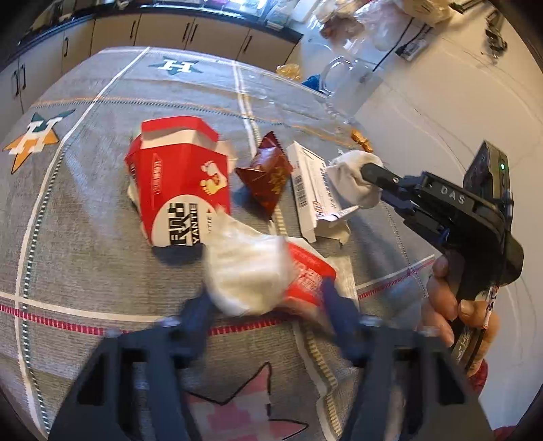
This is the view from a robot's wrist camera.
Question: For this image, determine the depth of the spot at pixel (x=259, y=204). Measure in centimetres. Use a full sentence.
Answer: Relative to the camera, the spot at pixel (x=259, y=204) sits at a depth of 18.1 cm.

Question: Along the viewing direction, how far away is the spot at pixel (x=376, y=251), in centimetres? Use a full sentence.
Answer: Seen from the camera, the spot at pixel (x=376, y=251) lies at a depth of 22.6 cm.

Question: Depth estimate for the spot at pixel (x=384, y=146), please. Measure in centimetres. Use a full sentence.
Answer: From the viewpoint of this photo, the spot at pixel (x=384, y=146) is 55.7 cm away.

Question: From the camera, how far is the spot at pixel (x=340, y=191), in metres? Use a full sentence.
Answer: The spot at pixel (x=340, y=191) is at a depth of 0.208 m.

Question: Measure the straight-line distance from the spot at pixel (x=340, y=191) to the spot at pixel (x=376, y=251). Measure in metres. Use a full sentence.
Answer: The spot at pixel (x=340, y=191) and the spot at pixel (x=376, y=251) sit about 0.089 m from each other.

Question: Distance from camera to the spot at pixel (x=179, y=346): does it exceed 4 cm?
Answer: Yes.

